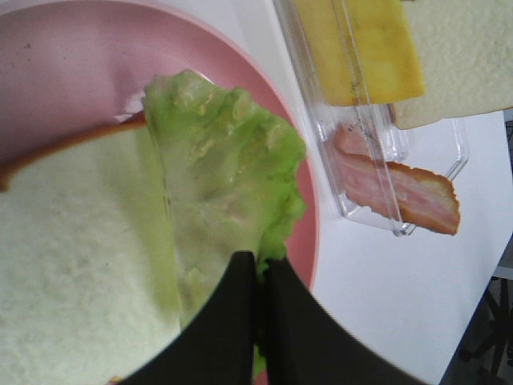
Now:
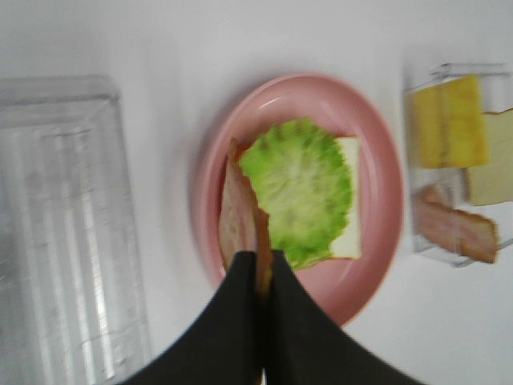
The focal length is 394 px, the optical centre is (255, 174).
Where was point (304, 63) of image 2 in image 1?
out of view
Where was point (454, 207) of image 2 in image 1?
[384, 158]
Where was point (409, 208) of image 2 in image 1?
[322, 165]
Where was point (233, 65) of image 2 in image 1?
out of view
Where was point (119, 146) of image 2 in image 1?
out of view
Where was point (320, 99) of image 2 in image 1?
[118, 37]
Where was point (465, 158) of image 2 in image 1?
[388, 89]
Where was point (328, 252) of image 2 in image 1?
hidden
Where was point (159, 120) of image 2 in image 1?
out of view
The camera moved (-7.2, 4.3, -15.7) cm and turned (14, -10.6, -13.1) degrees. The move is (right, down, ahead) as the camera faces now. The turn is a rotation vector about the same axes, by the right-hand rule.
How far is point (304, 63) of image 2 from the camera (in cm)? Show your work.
Match in image 1: out of view, so can't triangulate
Estimated depth ≈ 35.5 cm
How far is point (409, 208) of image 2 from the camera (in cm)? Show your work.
Match in image 1: (322, 165)
Lens distortion: small
With the camera's turn undone = (322, 165) rotated by (-14, 10.6, 13.1) degrees = (392, 290)
Parallax in y = 290 - 208 = 82 px
Pixels from centre = 290 - 174 = 116 px
Depth = (focal length · move down - pixels from centre · move ahead) / parallax = (394 · 4.3 - 116 · (-15.7)) / 82 = (1694.2 - (-1821.2)) / 82 = 3515.4 / 82 = 42.9 cm
